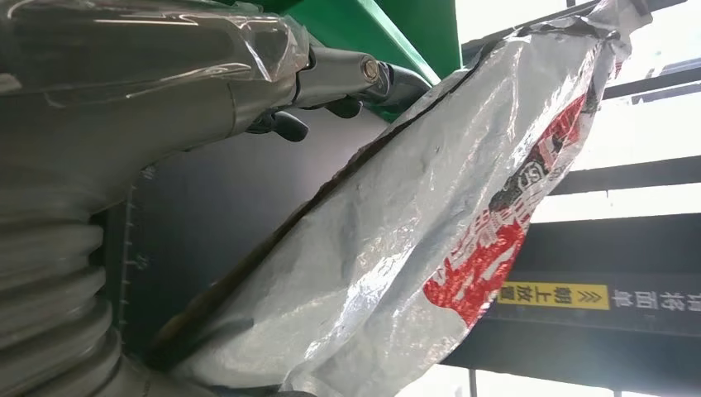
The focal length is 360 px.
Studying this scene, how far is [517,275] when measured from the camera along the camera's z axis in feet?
1.232

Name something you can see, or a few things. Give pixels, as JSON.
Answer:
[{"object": "package", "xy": [431, 249]}]
